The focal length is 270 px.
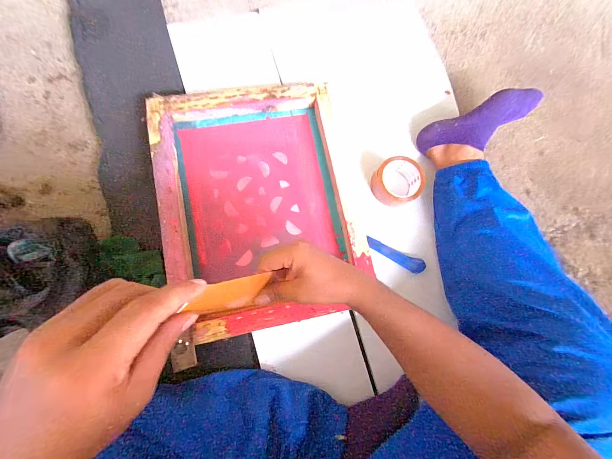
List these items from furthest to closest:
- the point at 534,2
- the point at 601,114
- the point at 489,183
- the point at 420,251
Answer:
the point at 534,2
the point at 601,114
the point at 420,251
the point at 489,183

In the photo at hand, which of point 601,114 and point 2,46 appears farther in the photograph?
point 601,114

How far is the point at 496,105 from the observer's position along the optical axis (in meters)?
0.527

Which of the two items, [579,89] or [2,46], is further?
[579,89]

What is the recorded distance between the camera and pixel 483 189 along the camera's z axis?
510mm

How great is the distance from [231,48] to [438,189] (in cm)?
55.4

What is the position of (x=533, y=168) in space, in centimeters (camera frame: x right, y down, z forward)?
(54.1, -14.4, 63.6)

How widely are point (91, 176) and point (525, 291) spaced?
2.701 feet

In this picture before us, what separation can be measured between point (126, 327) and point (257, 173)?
17.32 inches

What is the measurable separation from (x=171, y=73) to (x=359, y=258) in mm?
626

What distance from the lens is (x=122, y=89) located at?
23.06 inches

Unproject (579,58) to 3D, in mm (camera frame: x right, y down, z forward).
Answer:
(679, -426, 665)

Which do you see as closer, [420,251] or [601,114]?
[420,251]

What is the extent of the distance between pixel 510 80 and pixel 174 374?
951mm

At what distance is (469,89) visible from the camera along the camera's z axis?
2.112 feet

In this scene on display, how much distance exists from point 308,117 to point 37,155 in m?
0.545

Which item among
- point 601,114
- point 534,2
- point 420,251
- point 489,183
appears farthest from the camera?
point 534,2

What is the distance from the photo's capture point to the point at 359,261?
1.690ft

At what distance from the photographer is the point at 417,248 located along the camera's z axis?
1.877 feet

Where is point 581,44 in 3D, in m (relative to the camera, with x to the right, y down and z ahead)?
(0.702, -0.471, 0.683)

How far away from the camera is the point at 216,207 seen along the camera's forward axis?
0.535 m

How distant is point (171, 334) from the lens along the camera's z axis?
20.5cm

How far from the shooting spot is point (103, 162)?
548mm
